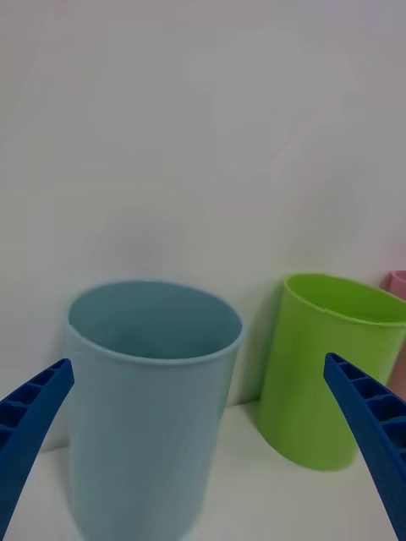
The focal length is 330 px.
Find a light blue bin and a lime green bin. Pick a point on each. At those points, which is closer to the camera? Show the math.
Light blue bin: pixel (150, 391), depth ≈ 24.5 cm
Lime green bin: pixel (296, 410), depth ≈ 42.4 cm
Comparison: 24.5 < 42.4
Closer: light blue bin
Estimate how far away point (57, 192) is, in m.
0.321
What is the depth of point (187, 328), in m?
0.388
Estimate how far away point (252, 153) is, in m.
0.392
